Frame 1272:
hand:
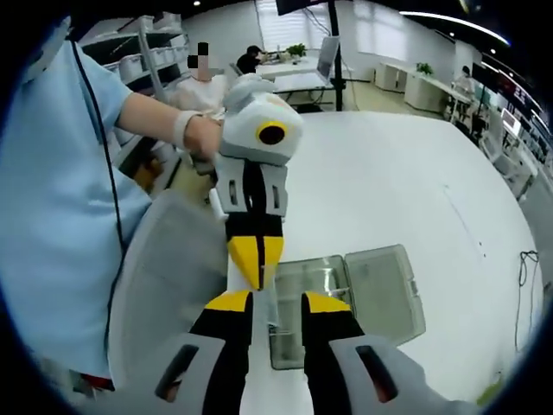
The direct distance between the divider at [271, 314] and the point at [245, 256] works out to 170 mm.
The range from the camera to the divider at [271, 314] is 258 mm.
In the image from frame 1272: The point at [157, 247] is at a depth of 237 mm.
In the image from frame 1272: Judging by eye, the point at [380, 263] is 254 mm from the camera.
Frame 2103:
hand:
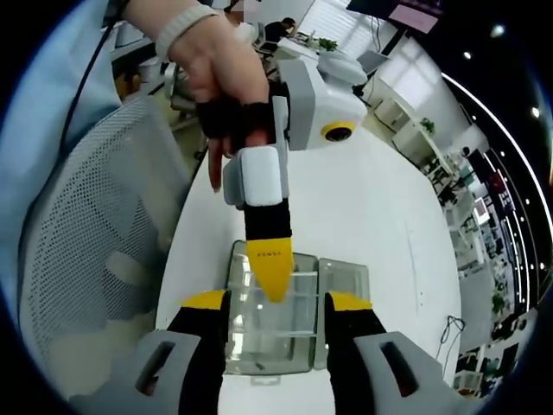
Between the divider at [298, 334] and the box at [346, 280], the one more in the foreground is the divider.
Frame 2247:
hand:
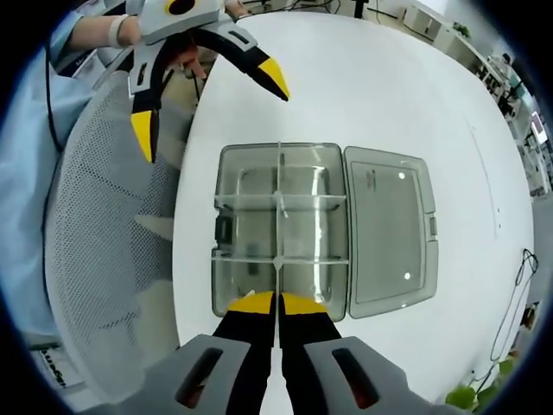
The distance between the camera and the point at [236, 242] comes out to 193 mm.
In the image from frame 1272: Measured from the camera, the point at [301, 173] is 444 mm away.
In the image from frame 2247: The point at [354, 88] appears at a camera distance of 227 mm.
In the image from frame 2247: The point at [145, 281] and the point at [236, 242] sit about 158 mm from each other.
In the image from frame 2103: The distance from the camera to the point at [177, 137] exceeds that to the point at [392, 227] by 769 mm.
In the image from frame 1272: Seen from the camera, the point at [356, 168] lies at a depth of 432 mm.
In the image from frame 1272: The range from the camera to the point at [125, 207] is 199 mm.
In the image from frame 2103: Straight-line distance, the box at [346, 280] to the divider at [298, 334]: 113 mm.
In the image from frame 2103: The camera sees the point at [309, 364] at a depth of 167 mm.
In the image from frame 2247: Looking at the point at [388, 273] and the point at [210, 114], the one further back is the point at [210, 114].
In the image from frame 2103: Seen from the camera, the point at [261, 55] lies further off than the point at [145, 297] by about 2354 mm.
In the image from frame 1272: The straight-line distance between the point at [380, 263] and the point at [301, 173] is 282 mm.
